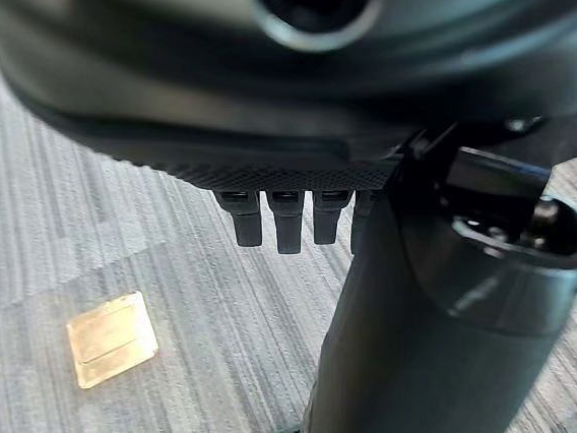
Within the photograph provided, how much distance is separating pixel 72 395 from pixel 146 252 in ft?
0.706

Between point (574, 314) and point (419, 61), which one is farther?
point (574, 314)

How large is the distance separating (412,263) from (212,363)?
0.467m

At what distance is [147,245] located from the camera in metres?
0.532

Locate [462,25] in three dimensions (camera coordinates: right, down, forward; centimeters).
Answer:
(2.7, -2.9, 4.6)

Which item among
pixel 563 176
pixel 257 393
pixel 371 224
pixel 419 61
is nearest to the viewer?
pixel 419 61

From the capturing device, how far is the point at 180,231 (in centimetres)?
54.2

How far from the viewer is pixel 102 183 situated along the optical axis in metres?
0.580

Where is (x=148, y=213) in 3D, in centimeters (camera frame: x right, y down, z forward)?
(-24.0, -0.4, 55.6)

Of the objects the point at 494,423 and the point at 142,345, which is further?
the point at 142,345

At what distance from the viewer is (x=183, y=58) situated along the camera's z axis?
0.051 metres

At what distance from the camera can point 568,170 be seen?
597 millimetres

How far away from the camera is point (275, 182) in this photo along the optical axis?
8.6 cm

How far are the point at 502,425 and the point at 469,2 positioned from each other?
0.082m

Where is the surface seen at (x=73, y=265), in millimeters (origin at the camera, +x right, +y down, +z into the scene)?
(-340, 79, 519)

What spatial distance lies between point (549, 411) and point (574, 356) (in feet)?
0.331

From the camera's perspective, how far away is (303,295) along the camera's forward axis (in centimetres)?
49.6

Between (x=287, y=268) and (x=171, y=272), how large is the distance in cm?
18.8

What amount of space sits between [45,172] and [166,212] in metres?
0.237

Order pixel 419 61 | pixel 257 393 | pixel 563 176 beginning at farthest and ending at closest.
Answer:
pixel 563 176 → pixel 257 393 → pixel 419 61

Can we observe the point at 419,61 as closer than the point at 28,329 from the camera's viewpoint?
Yes

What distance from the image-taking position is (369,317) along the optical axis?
0.226 ft

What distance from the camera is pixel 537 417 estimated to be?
42.1cm
